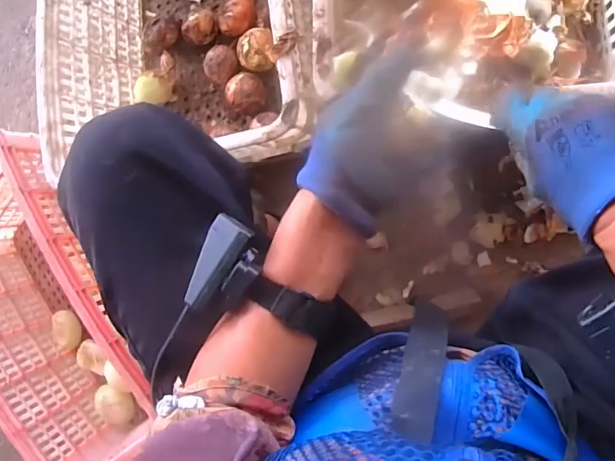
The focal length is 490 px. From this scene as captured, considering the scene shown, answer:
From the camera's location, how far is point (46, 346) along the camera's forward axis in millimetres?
834

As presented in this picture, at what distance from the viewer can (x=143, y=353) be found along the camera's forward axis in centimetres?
38.4

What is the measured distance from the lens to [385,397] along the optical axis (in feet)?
1.11

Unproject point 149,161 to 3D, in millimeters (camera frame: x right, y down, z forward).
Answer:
(-121, -48, 355)

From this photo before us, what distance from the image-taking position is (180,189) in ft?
1.23

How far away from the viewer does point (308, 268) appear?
34.2 centimetres

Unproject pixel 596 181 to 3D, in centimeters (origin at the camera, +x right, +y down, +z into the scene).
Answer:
(18.8, -2.9, 28.0)

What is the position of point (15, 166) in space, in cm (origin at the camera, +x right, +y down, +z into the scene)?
(-41.8, -7.2, 59.6)

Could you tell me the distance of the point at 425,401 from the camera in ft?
1.04

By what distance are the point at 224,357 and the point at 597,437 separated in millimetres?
306

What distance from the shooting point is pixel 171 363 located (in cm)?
37.3

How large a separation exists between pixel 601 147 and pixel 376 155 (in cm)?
16.4

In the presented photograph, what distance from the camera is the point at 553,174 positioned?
0.960 ft

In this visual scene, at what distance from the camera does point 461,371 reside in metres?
0.34
